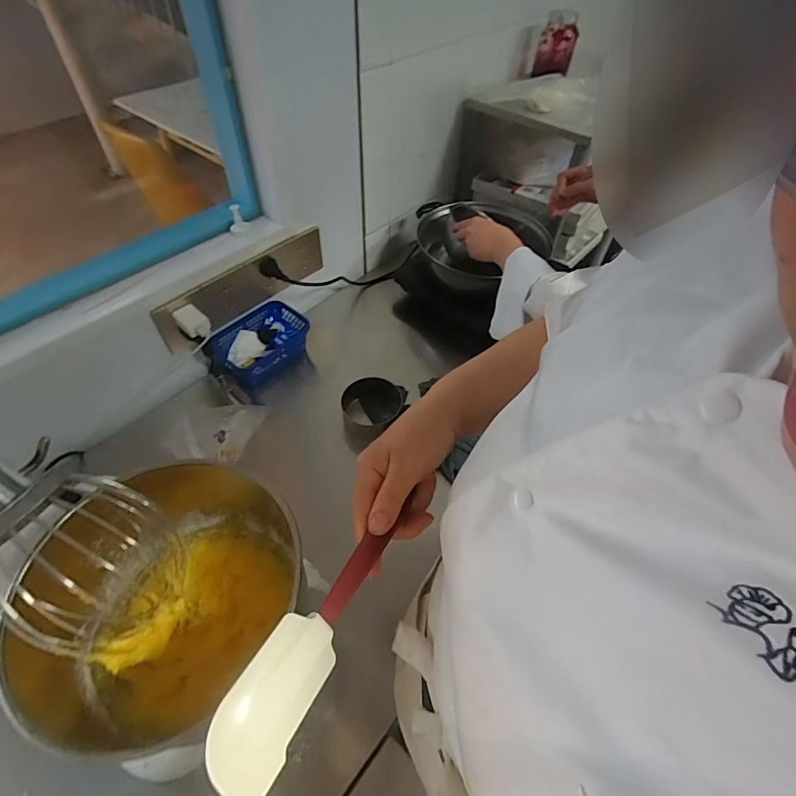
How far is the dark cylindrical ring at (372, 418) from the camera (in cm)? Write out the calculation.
Endpoints: (359, 379), (359, 452)
Physical size ≈ 12.6 cm
Apparent size = 452 − 379 = 73 px
Focal length ≈ 440 px
Distance from the camera = focal length × physical size / apparent size = 440 × 12.6 / 73 = 75.9 cm
